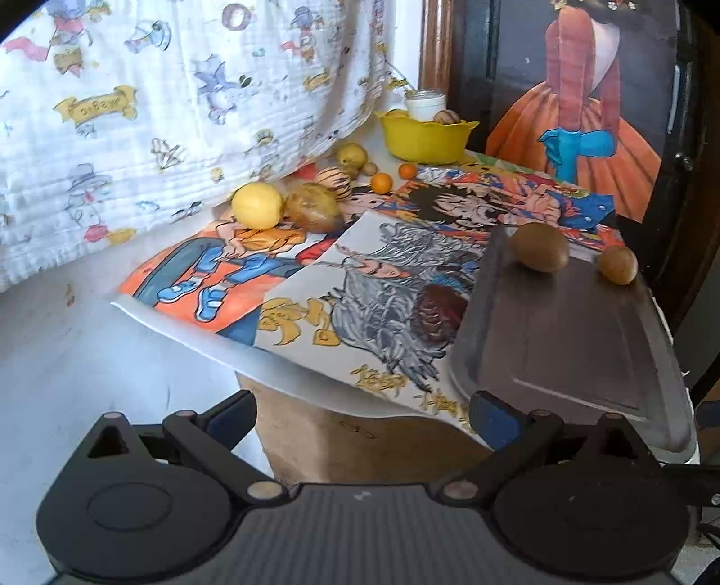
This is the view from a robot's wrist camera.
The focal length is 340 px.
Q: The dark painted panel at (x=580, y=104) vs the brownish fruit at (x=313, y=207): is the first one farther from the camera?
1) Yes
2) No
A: 1
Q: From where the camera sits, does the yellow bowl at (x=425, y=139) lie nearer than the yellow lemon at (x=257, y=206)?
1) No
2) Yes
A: 1
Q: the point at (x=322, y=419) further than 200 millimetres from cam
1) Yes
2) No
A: 1
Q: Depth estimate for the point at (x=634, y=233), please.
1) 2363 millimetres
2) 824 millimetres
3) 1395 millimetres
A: 2
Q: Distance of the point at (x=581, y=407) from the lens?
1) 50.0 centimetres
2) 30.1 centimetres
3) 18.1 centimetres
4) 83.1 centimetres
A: 3
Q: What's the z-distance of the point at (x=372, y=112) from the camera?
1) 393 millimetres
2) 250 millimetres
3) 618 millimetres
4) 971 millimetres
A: 3
